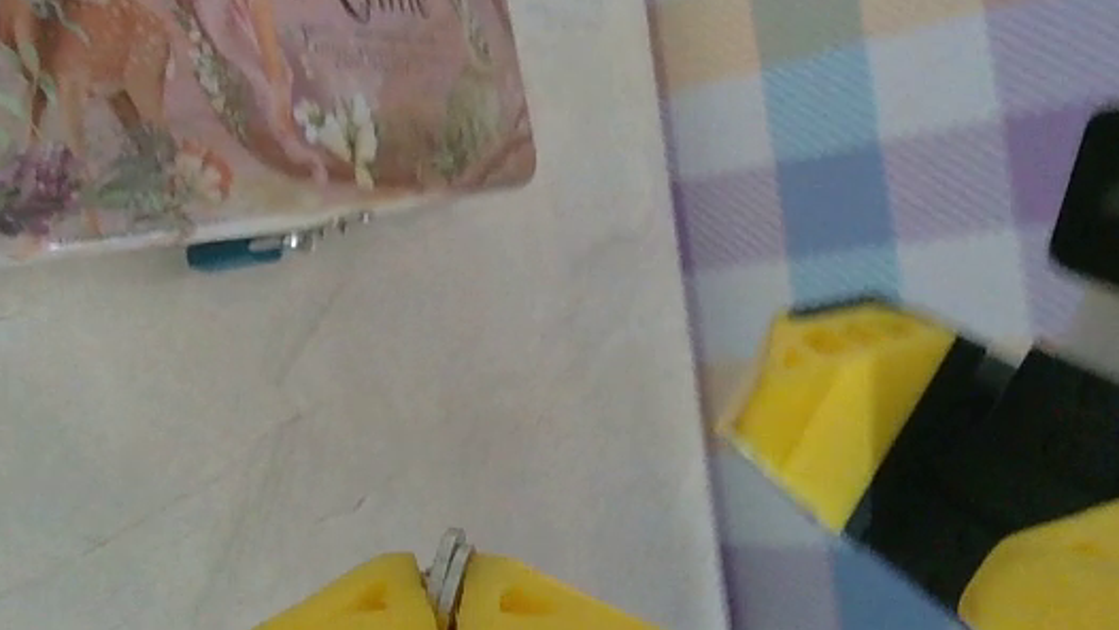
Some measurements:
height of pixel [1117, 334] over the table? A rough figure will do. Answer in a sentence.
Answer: Its height is 27 cm.
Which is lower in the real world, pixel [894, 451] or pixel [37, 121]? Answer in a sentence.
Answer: It's pixel [37, 121].
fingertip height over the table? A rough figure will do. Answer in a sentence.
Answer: The tips are 20 cm up.
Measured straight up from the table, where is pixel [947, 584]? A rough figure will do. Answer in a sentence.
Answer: Its height is 23 cm.
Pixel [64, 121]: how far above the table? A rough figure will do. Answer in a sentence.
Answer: Its height is 9 cm.
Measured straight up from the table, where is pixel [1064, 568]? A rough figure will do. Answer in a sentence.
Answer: It's 26 cm up.
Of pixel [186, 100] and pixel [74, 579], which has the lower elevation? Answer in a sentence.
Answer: Pixel [74, 579] is lower.
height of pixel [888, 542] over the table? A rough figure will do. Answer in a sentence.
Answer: It's 22 cm up.
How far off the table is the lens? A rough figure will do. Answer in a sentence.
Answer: It's 26 cm up.
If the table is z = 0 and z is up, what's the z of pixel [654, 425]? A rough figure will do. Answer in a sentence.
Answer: It's 0 cm up.
